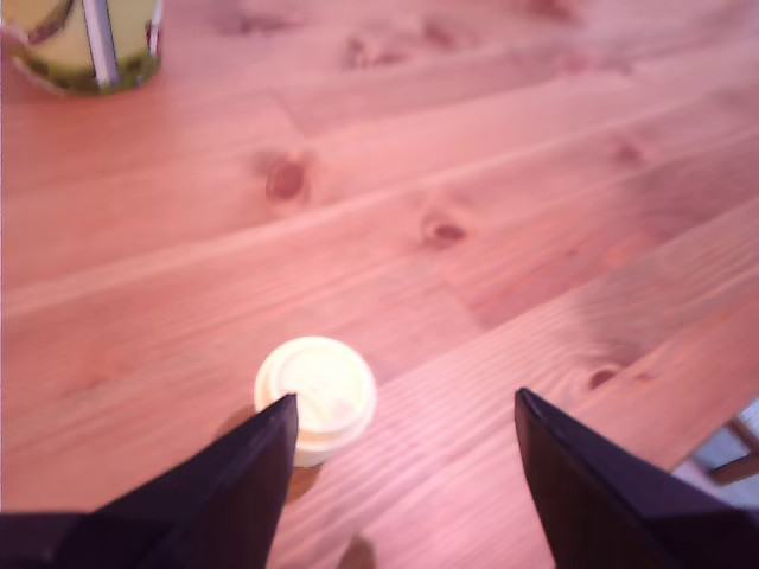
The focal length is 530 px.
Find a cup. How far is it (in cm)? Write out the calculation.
Position in the image: (325, 372)
Edges: (282, 345), (350, 441)
Size in the image = √((350 − 282)² + (441 − 345)²) = 118 px
True size ≈ 3.7 cm
Depth = focal length × true size ÷ size in the image = 530 × 3.7 ÷ 118 = 16.6 cm
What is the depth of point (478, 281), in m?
0.256
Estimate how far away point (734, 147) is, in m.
0.382
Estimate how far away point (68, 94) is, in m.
0.264
